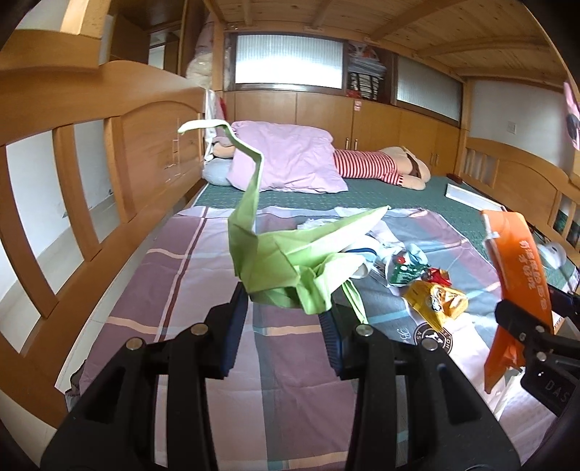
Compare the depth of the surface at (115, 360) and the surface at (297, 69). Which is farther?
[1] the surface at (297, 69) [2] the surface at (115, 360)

1

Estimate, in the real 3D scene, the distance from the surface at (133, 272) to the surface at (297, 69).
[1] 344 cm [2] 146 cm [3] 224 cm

2

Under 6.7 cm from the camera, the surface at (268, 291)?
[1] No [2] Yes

1

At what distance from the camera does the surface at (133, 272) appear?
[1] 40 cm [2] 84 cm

1

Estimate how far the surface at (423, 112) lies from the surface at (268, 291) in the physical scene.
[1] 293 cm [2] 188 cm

2

